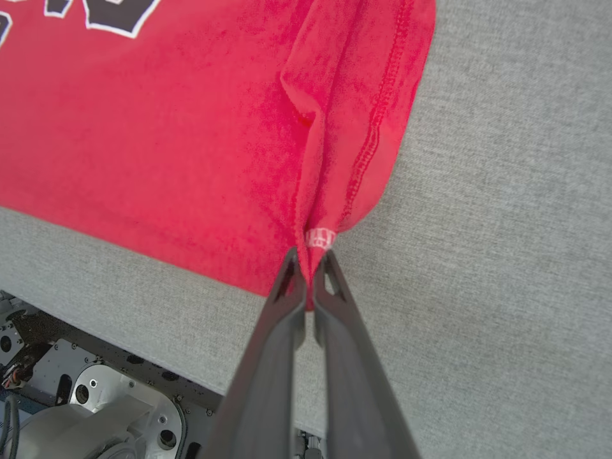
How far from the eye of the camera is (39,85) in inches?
6.41

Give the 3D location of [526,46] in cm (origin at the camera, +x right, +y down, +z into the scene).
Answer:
(10.0, -8.3, 14.1)

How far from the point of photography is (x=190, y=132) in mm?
154

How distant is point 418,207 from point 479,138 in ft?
0.134

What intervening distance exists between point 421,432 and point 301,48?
18.5 cm

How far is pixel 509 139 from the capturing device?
141mm

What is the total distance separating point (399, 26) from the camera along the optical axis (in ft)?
0.455

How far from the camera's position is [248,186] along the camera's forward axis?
5.90 inches

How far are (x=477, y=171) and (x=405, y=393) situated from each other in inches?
4.28

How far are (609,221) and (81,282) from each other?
270 mm

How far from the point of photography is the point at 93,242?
0.569 feet

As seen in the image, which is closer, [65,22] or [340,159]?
[340,159]

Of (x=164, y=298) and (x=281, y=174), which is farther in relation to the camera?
(x=164, y=298)

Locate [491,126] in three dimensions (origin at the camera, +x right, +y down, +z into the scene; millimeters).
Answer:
(84, -46, 142)

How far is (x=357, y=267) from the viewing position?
5.88 inches

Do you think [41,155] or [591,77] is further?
[41,155]

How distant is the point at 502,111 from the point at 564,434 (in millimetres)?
148

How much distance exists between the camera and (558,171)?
0.453 feet

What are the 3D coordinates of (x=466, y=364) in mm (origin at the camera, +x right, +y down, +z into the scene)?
(73, 62, 144)

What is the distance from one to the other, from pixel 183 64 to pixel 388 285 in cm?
14.7

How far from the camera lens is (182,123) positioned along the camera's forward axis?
0.506 ft
